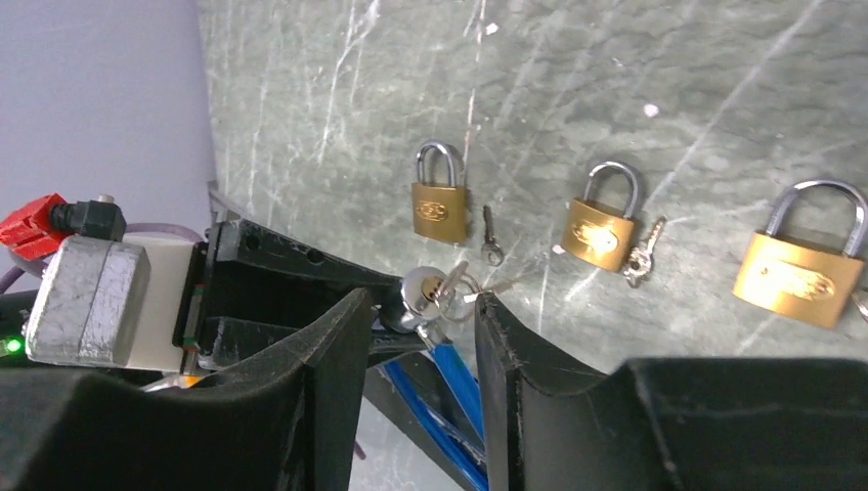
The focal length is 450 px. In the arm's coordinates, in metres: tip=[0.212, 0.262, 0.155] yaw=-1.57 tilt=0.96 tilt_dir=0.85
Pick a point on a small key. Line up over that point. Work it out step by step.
Small key: at (640, 260)
Going straight down, the gripper lands at: (613, 228)
Error right in the image ≈ 0.013 m
Error up in the image ≈ -0.017 m
Image right, in the arm's axes = (cos(yaw), sin(yaw)) = (cos(-1.57), sin(-1.57)) = (0.001, -1.000)
Image up, in the arm's axes = (-sin(yaw), cos(yaw)) = (1.000, 0.001)
Move = error right · image right + error up · image up = 0.013 · (0.001, -1.000) + (-0.017) · (1.000, 0.001) = (-0.017, -0.013) m
New position = tip + move = (0.212, 0.262) + (-0.017, -0.013) = (0.195, 0.249) m
Length of the move = √((-0.017)² + (-0.013)²) = 0.021 m
Lined up before the move (within 0.02 m)? 0.021 ≥ 0.02, so no
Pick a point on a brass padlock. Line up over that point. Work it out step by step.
Brass padlock: at (796, 280)
Going straight down, the gripper lands at: (613, 228)
Error right in the image ≈ 0.081 m
Error up in the image ≈ -0.007 m
Image right, in the arm's axes = (cos(yaw), sin(yaw)) = (cos(-1.57), sin(-1.57)) = (0.001, -1.000)
Image up, in the arm's axes = (-sin(yaw), cos(yaw)) = (1.000, 0.001)
Move = error right · image right + error up · image up = 0.081 · (0.001, -1.000) + (-0.007) · (1.000, 0.001) = (-0.007, -0.081) m
New position = tip + move = (0.212, 0.262) + (-0.007, -0.081) = (0.205, 0.181) m
Length of the move = √((-0.007)² + (-0.081)²) = 0.081 m
Lined up before the move (within 0.02 m)? 0.081 ≥ 0.02, so no
